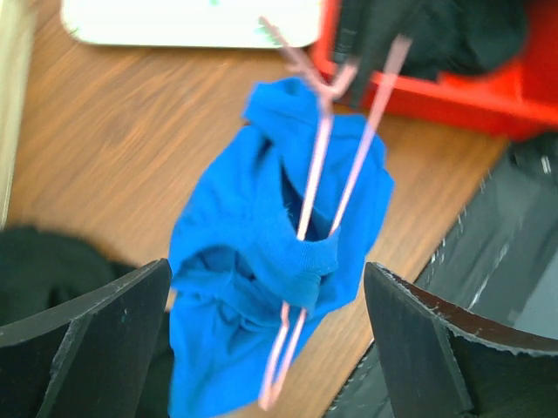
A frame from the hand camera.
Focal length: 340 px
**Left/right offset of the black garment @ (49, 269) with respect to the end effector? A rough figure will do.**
The lateral offset of the black garment @ (49, 269) from the gripper fingertips is 214 millimetres to the left.

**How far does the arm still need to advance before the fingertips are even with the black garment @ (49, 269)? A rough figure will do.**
The approach depth from the fingertips to the black garment @ (49, 269) is about 92 millimetres.

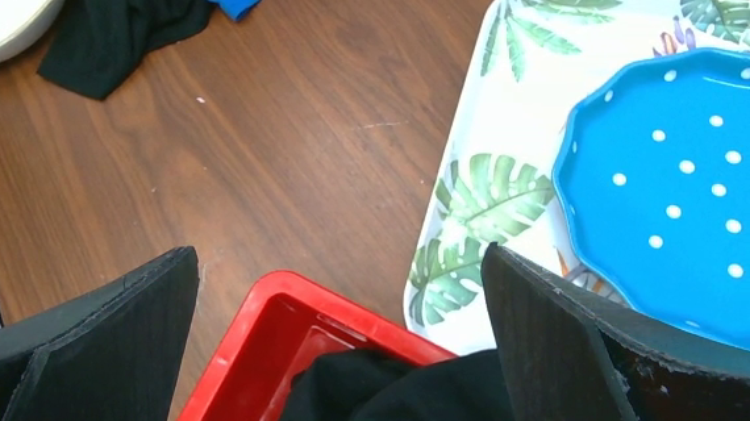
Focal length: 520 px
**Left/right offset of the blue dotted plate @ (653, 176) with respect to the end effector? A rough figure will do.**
The lateral offset of the blue dotted plate from the gripper fingertips is 200 millimetres to the right.

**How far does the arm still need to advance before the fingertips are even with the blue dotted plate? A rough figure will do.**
The approach depth from the fingertips to the blue dotted plate is about 139 millimetres.

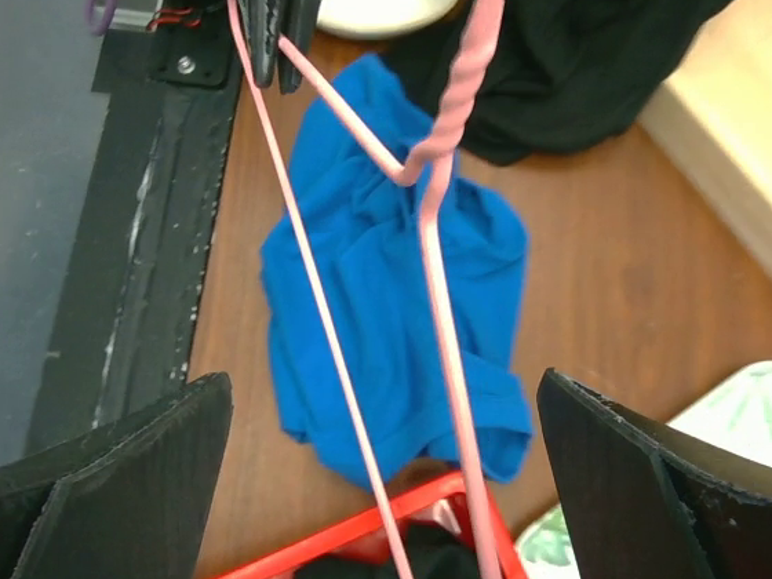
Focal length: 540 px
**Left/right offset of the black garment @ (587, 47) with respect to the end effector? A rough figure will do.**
The lateral offset of the black garment @ (587, 47) from the gripper fingertips is 172 millimetres to the right.

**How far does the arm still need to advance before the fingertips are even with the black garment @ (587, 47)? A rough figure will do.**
The approach depth from the fingertips to the black garment @ (587, 47) is about 394 millimetres.

